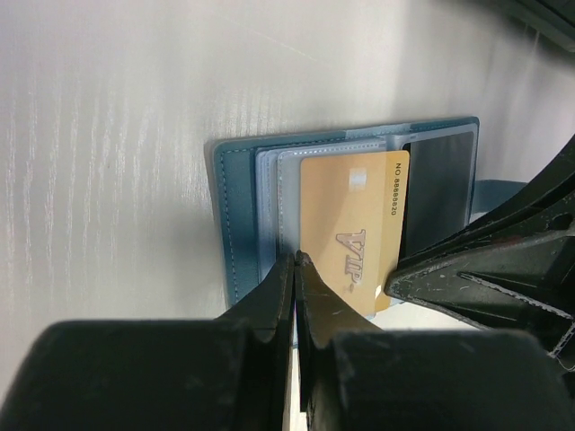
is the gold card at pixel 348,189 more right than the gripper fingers Yep.
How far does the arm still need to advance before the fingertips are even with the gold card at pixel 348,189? 0.028 metres.
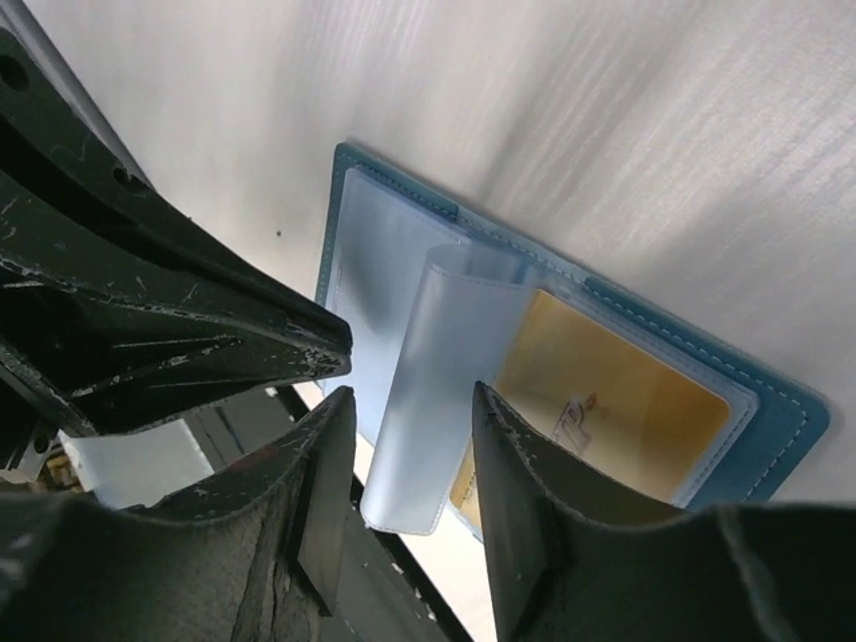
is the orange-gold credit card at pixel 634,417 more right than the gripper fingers Yep.
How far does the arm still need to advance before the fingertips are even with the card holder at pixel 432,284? 0.017 metres.
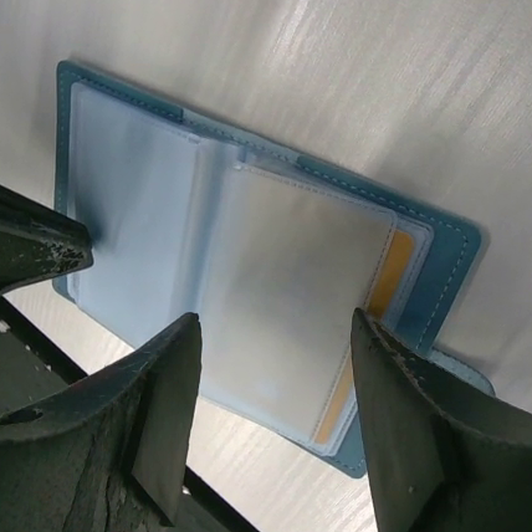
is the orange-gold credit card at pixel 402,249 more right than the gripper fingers Yep.
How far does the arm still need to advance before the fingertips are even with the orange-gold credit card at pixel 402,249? 0.012 metres.
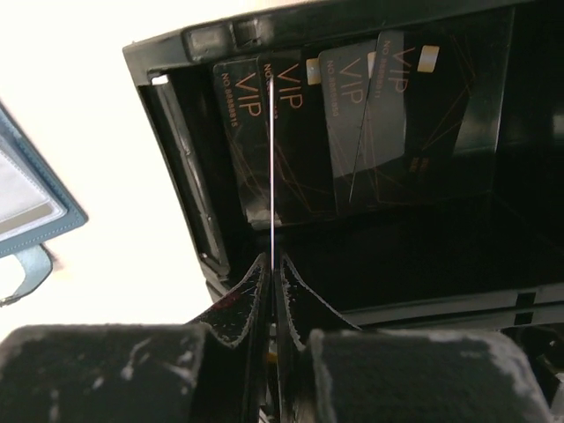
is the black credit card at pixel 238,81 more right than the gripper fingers Nope.
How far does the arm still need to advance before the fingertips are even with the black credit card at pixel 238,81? 0.069 metres.
